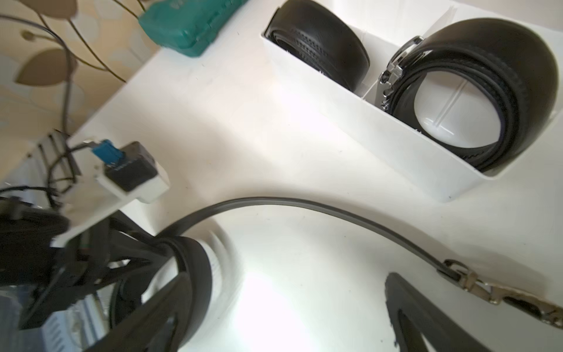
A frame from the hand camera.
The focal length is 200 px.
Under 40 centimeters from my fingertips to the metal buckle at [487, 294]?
Yes.
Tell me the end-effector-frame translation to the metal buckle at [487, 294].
Right 18.5 centimeters, down 8.3 centimeters and forward 5.4 centimeters.
